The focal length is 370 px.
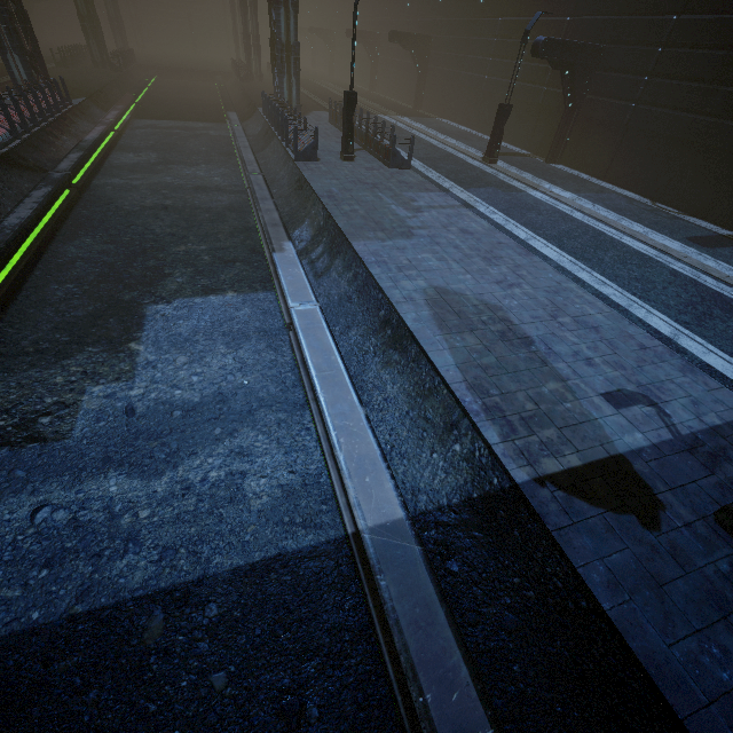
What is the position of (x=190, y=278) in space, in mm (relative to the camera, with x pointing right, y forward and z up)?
(-4677, 9750, 2331)

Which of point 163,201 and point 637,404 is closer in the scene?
point 637,404

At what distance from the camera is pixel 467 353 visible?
6637 mm

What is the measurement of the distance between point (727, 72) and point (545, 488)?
18116 mm

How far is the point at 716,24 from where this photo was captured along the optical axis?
1318cm

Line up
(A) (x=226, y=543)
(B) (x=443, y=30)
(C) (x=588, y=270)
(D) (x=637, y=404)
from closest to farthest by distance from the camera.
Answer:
(A) (x=226, y=543) < (D) (x=637, y=404) < (C) (x=588, y=270) < (B) (x=443, y=30)

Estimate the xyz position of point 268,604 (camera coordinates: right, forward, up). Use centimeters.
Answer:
(-117, 438, -284)

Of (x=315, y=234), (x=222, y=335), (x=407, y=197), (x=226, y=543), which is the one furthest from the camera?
(x=407, y=197)

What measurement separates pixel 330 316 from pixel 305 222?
17.4 feet

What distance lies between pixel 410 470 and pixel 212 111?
33854 millimetres

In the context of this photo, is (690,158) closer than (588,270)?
No

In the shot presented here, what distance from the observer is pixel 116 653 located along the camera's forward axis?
12.9 ft

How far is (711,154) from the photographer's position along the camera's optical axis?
14008 millimetres

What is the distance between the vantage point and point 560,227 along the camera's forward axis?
12.3 metres

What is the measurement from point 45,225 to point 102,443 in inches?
360

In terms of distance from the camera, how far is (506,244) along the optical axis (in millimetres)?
10719

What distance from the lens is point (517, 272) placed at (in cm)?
938

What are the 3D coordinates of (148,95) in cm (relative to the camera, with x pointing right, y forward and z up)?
(-1876, 3152, 2329)

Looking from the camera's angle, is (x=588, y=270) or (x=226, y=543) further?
(x=588, y=270)

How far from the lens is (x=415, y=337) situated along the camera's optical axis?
6895 millimetres

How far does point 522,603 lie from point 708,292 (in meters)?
9.96

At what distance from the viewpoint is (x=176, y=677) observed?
3822mm

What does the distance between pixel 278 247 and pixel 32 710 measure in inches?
363
